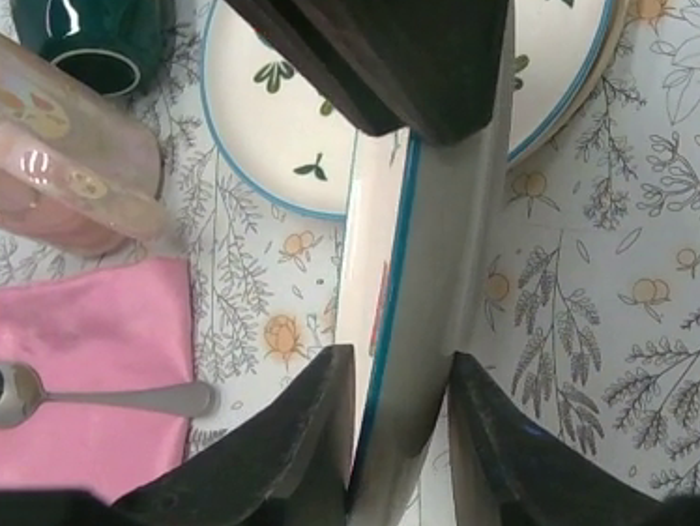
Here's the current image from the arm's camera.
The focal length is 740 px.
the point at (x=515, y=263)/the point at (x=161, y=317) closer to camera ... The point at (x=515, y=263)
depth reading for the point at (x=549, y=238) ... 30.1 centimetres
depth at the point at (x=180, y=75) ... 43.2 centimetres
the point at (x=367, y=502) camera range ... 12.4 centimetres
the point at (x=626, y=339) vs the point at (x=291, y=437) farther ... The point at (x=626, y=339)
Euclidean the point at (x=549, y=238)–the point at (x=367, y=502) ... 20.1 centimetres
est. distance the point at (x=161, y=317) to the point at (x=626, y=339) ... 22.1 centimetres
